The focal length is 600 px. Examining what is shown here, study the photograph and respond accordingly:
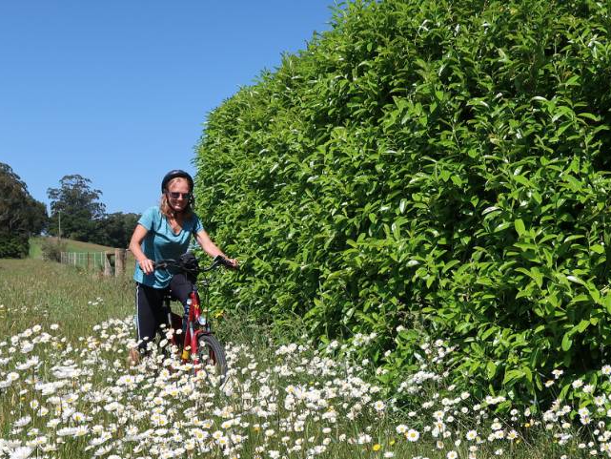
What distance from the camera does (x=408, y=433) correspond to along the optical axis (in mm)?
2984

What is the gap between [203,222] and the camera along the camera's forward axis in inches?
359

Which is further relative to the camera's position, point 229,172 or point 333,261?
point 229,172

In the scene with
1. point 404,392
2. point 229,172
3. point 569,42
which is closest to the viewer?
point 569,42

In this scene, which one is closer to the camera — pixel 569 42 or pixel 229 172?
pixel 569 42

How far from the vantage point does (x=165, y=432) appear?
9.99 feet

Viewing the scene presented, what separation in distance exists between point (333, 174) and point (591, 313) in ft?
7.82

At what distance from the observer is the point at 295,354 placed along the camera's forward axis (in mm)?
4871

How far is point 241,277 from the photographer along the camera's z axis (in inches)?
271

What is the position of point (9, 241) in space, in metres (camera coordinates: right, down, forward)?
(-34.41, 1.45, 74.57)

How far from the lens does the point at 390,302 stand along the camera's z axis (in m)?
4.16

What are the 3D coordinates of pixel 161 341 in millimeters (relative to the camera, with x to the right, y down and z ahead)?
(-1174, 920, 5123)

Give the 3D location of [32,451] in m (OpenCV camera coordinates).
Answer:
(-1.23, 1.01, 2.90)

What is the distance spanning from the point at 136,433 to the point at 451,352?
74.5 inches

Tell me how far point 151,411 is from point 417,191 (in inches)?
83.5

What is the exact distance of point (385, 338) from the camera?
4.19 meters

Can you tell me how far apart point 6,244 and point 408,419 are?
78.3m

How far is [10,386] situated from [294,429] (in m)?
1.66

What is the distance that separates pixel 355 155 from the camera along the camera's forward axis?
4.34 meters

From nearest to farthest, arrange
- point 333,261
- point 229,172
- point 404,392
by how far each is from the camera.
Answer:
point 404,392
point 333,261
point 229,172

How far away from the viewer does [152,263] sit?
4720mm

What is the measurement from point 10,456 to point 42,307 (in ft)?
20.8

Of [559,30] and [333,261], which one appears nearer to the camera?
[559,30]
